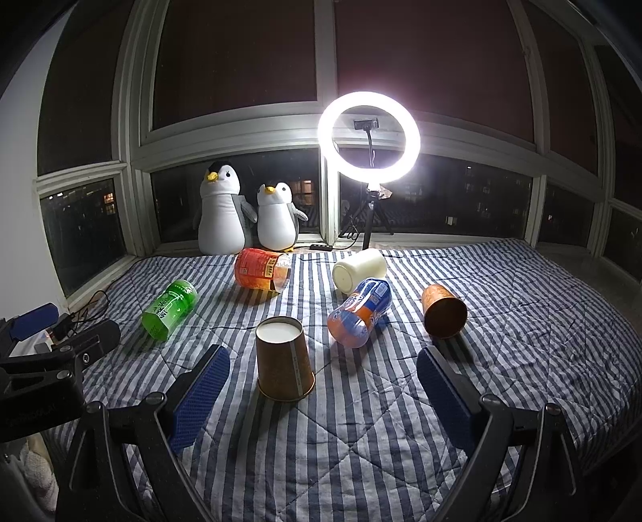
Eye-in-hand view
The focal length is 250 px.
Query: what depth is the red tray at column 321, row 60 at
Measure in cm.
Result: There isn't a red tray in this view.
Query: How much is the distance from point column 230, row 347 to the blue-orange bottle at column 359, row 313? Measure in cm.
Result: 20.0 centimetres
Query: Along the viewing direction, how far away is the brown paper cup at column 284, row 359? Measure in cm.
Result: 24.7 centimetres
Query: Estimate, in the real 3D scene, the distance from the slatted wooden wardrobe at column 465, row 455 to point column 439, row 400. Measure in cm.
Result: I can't spot any slatted wooden wardrobe.
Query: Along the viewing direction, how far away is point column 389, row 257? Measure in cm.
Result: 63.8 centimetres
